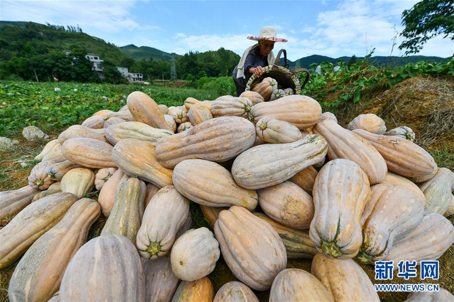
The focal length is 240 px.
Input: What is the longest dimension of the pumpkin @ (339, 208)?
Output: Approx. 38 cm
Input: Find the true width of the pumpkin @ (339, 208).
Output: Approx. 18 cm
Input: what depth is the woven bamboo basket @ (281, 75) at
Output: Approx. 197 cm
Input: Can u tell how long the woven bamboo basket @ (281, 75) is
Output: Approx. 46 cm
